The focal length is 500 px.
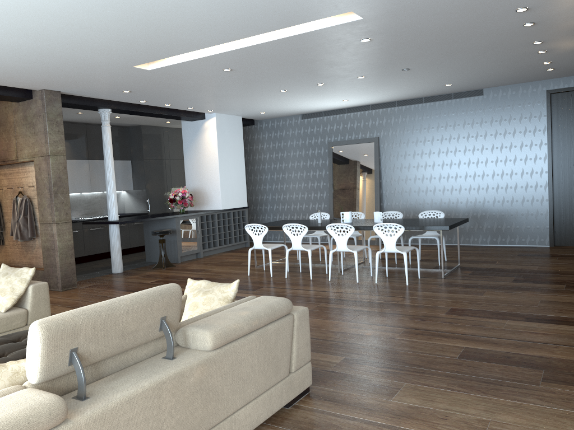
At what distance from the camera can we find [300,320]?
3.25 meters

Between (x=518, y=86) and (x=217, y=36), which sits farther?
(x=518, y=86)

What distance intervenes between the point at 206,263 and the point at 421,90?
515 cm

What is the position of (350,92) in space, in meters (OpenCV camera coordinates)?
(1.15, -2.22, 8.96)

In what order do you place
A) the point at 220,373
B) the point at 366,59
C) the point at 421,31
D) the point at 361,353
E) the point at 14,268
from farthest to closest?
the point at 366,59 → the point at 421,31 → the point at 14,268 → the point at 361,353 → the point at 220,373

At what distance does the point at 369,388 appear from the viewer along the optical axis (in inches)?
133

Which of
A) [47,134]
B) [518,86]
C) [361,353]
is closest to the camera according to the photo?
[361,353]

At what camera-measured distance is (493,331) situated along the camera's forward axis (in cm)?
444

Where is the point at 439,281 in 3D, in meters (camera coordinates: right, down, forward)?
(2.04, 0.89, 6.64)

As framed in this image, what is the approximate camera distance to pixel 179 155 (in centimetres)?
1277

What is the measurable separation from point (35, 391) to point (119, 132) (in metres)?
10.6

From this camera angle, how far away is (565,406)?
9.76 ft

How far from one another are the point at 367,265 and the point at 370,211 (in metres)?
2.65

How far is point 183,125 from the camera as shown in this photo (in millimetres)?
11026

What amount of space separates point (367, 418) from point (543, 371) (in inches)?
56.6

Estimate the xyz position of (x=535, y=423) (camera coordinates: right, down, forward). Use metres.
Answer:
(1.40, 1.17, 2.80)

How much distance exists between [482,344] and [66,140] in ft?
30.7

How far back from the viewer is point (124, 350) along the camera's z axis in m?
2.31

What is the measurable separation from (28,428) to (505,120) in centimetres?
937

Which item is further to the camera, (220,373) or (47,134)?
(47,134)

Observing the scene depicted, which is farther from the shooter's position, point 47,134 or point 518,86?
point 518,86

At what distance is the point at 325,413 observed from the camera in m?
3.06

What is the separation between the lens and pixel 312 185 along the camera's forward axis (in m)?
11.5
